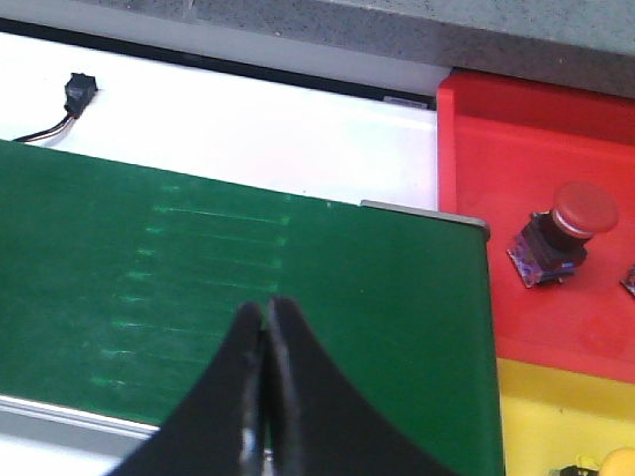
> Guess how far the yellow tray seen at (541, 411) is from the lens.
0.343 meters
> Looking through the gripper camera, what's the vertical distance between the gripper's aim line and the yellow tray seen at (541, 411)?
down: 0.174 meters
> Along the gripper's forward direction, how far do the fingertips have left to the red tray seen at (497, 157)?
0.349 meters
> In the photo, does the red tray seen at (497, 157) appear to the left of the hand? Yes or no?
no
> Which way is the yellow tray seen at (541, 411) from the gripper, left or right?
right
